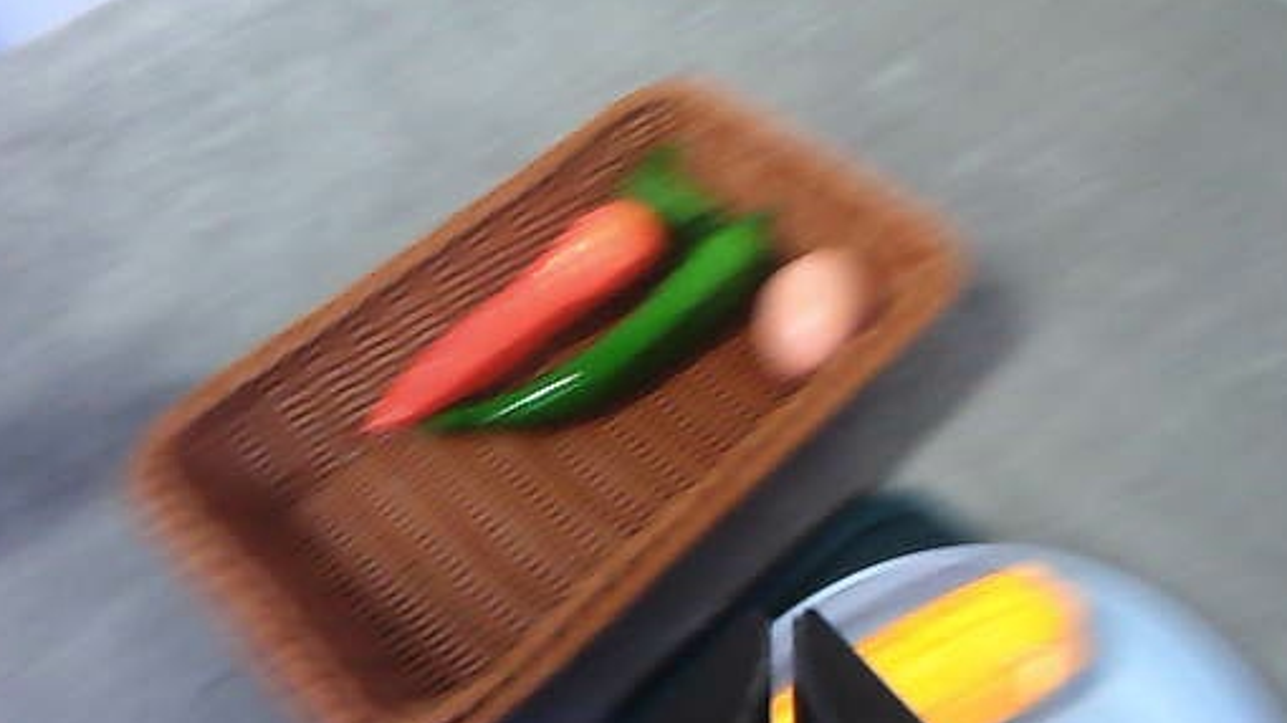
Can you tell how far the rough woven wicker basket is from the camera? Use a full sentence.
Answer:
The distance between the lens and the rough woven wicker basket is 44.5 cm.
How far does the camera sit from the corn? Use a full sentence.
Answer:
In this image, the depth of the corn is roughly 36.7 cm.
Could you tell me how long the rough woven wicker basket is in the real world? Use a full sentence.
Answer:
In real life, the rough woven wicker basket is about 29.4 cm long.
